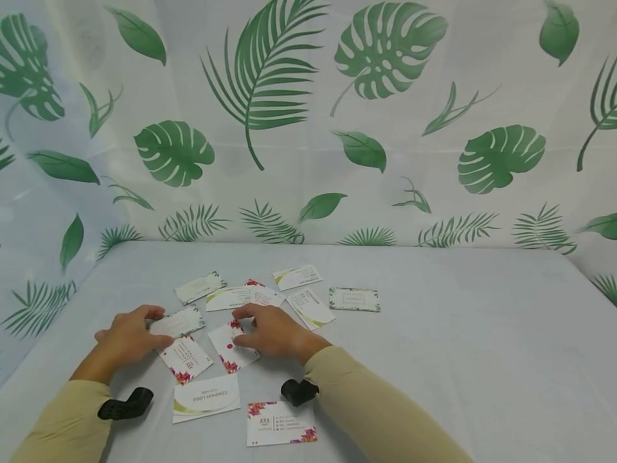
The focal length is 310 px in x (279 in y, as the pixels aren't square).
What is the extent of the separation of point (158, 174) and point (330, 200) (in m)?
0.346

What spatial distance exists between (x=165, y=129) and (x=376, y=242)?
502 millimetres

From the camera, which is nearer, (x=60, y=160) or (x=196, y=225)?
(x=60, y=160)

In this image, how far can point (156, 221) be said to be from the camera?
0.685 meters

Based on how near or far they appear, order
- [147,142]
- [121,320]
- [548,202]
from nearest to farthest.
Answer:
[121,320] → [147,142] → [548,202]

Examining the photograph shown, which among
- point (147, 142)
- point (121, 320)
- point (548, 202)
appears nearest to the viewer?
point (121, 320)

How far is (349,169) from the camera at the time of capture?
58.4 centimetres

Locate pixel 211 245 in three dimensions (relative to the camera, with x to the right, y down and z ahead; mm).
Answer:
(-227, 36, 717)

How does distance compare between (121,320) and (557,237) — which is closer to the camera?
(121,320)

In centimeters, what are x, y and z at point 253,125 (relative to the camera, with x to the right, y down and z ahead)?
(-9.7, -20.5, 53.8)

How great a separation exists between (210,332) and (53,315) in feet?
0.940

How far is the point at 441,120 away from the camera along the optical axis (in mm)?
511

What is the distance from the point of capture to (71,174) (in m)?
0.501

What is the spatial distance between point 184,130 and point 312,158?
0.241m

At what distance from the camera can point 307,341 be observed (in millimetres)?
413

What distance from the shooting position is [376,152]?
0.559 metres

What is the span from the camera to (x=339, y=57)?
457 mm

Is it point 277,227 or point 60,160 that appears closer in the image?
point 60,160

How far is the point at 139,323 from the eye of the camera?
0.455m

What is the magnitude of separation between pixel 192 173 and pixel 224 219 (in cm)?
13.5

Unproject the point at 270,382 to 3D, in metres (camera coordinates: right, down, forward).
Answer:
(-0.056, 0.246, 0.453)

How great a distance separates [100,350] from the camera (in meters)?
0.397

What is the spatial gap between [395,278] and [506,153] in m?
0.315
